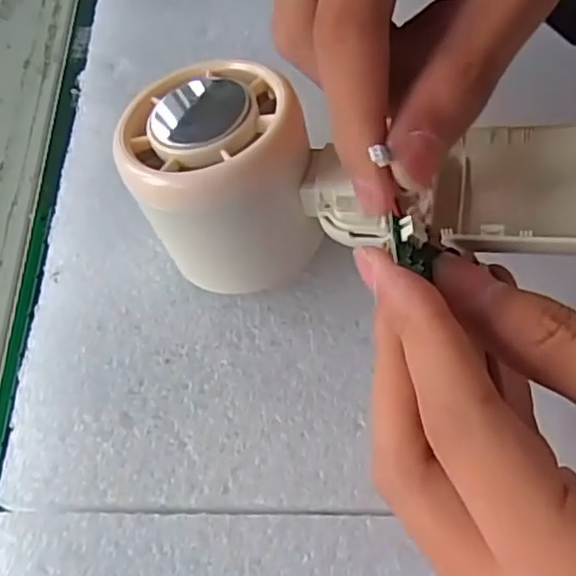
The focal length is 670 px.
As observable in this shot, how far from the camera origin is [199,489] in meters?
0.200

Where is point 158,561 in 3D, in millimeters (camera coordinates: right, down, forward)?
(-36, 75, 193)

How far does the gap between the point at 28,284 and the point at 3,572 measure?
0.111 metres

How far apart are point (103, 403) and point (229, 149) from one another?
0.291 feet

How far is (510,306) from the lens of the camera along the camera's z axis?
155 millimetres

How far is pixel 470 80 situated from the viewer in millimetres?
160

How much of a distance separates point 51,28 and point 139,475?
0.227 m

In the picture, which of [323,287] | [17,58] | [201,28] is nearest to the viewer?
[323,287]

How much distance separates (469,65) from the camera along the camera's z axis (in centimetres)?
15.9

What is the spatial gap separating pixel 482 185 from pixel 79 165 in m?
0.147

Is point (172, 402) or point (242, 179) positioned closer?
point (242, 179)

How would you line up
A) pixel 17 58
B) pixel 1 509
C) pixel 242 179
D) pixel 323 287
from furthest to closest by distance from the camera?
1. pixel 17 58
2. pixel 323 287
3. pixel 1 509
4. pixel 242 179

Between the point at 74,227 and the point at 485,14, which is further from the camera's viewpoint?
the point at 74,227

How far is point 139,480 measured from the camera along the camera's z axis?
20.1cm

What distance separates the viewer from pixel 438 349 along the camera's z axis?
0.144m

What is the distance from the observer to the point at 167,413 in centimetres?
20.9

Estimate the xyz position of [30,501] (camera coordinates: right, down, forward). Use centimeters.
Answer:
(-7.4, 6.0, 19.7)

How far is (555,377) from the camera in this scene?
0.149m

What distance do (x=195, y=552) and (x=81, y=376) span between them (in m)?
0.063

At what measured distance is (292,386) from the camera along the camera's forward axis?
0.213m

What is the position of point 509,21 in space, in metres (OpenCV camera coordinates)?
(0.055, -0.066, 0.159)

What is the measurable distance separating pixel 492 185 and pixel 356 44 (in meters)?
0.067

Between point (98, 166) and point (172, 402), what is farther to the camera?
point (98, 166)
